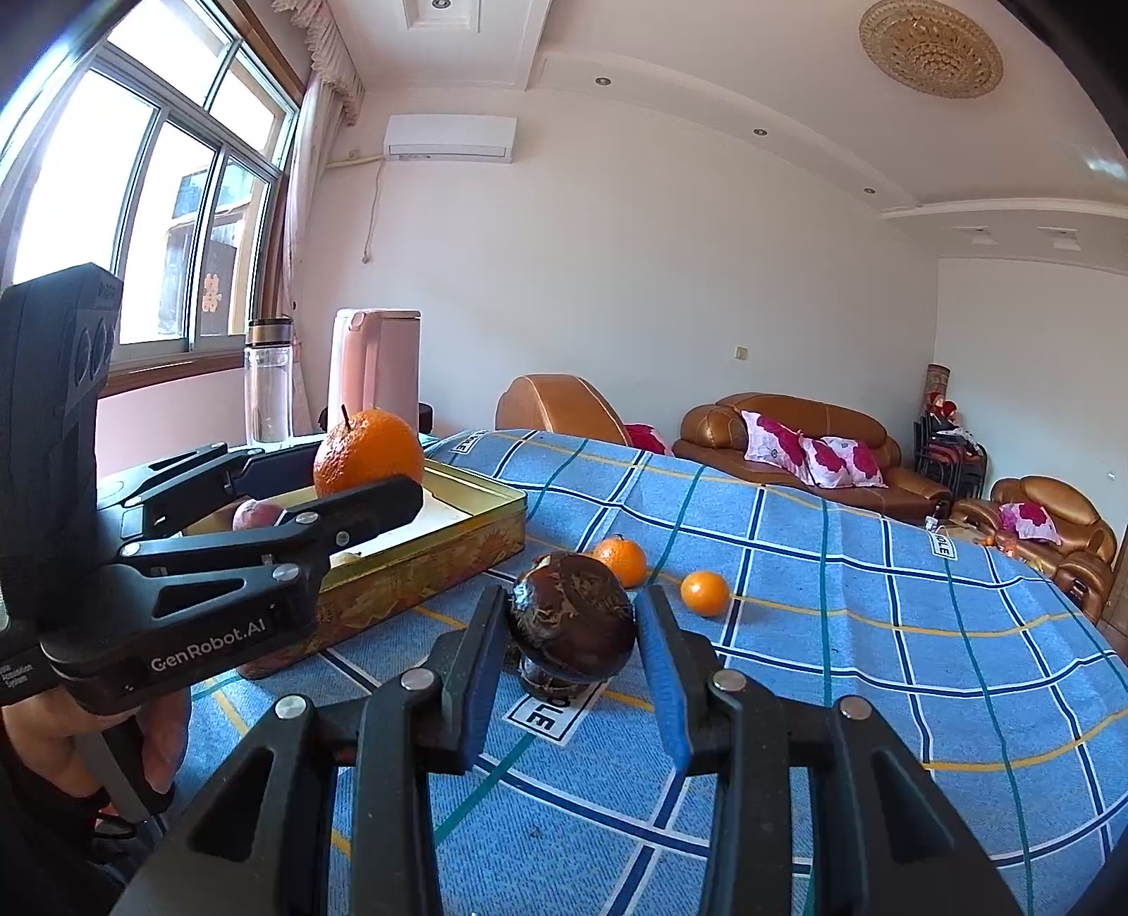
Operator: With the blue checked cloth located at [846, 621] as the goal, is the required motion of the dark brown wrinkled passion fruit located at [573, 621] to the left or to the right in the image?
1. left
2. right
Robot: 2.
Operator: Using the dark brown wrinkled passion fruit located at [573, 621] as the baseline, is the blue checked cloth located at [846, 621] farther from the camera or closer to it?
1. closer
2. farther
Robot: 2.
Operator: Is the dark brown wrinkled passion fruit located at [573, 621] under 0.02 m across?
1. No
2. Yes
Robot: 1.
